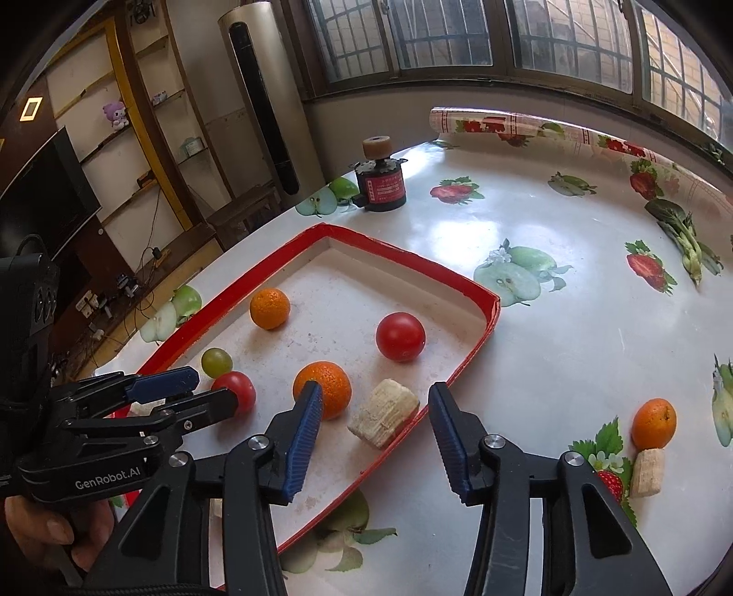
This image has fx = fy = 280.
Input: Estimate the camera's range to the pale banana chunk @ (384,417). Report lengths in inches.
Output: Around 5.6 in.
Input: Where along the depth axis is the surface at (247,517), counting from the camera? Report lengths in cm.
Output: Around 4.8 cm.
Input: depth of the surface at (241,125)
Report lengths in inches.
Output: Around 61.0 in.
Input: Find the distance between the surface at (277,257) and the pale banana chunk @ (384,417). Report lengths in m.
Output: Around 0.196 m.
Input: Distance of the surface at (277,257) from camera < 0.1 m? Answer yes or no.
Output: No.
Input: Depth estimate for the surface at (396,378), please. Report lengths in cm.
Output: Around 18.3 cm.
